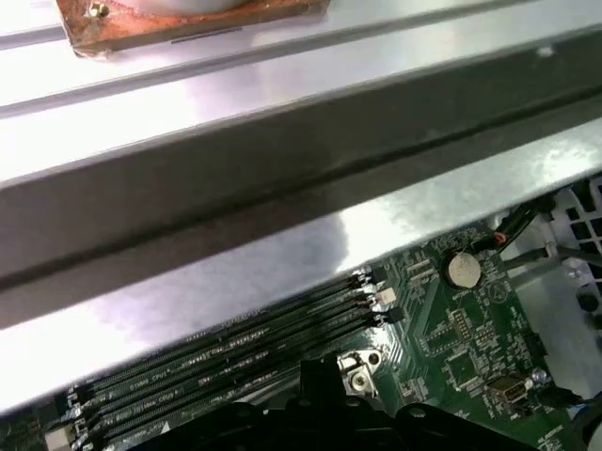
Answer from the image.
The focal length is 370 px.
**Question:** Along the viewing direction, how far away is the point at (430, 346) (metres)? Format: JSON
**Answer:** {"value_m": 0.197}

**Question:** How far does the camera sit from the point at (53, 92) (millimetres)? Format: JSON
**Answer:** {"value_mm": 199}

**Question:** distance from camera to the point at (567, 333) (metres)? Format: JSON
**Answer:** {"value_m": 0.232}

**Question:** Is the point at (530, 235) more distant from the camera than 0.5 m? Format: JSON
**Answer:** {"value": false}

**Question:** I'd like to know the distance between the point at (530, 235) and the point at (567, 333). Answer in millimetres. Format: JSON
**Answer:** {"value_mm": 65}

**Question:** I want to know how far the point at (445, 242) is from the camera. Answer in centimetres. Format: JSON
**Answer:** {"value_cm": 21.0}

